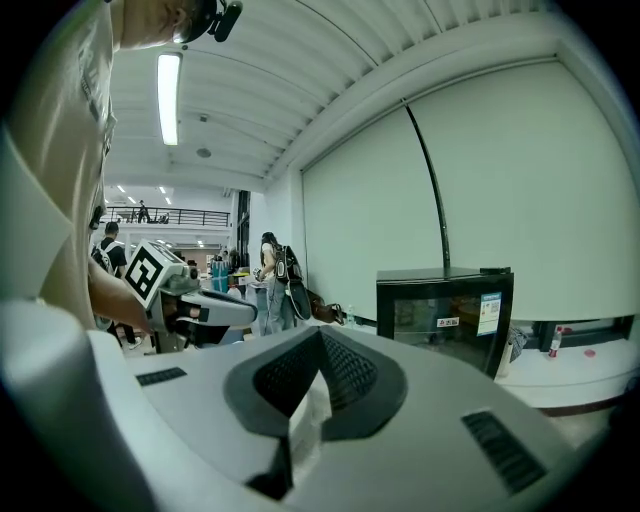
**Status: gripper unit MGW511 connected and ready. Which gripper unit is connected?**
Unit MGW511.

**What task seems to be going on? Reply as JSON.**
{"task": "unclear; a person seems to be handling a hand-held gripper with a marker cube"}

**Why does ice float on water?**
Ice floats because it is less dense than liquid water.

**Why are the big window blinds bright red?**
The blinds aren't red; they are a pale, greenish white.

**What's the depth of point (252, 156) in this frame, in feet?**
7.2

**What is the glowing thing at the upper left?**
It is a long ceiling light.

